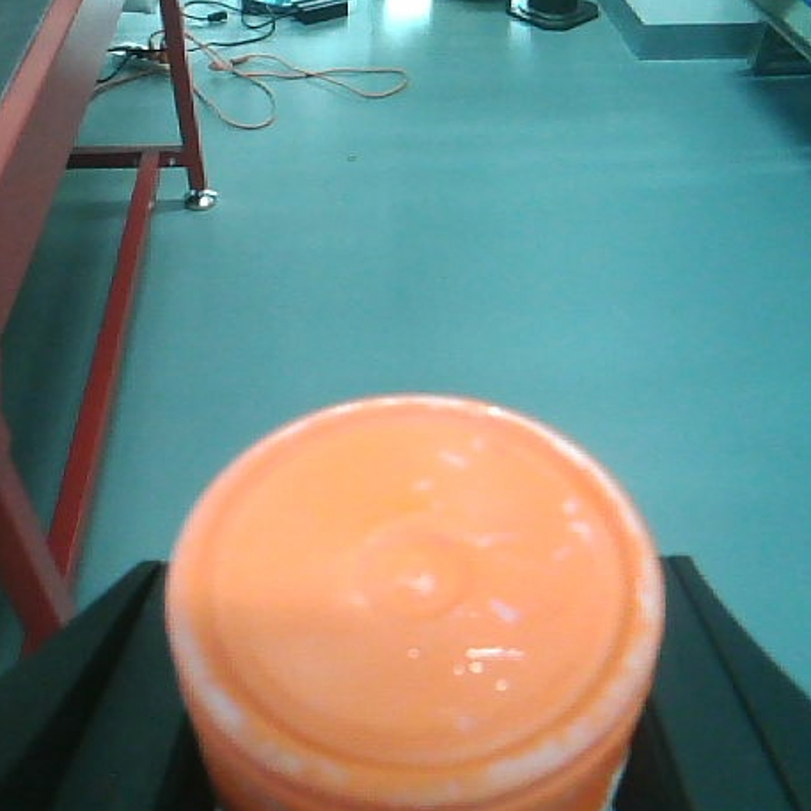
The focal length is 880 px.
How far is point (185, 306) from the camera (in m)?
1.792
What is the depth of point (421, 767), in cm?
7.9
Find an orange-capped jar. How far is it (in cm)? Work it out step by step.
Position in the image: (416, 545)
Opposite edges: (165, 613), (662, 613)
Span in the image = 662 − 165 = 497 px
Actual span ≈ 5.0 cm
Depth = focal length × actual span / span in the image = 880 × 5.0 / 497 = 8.9 cm
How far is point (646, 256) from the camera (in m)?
1.966
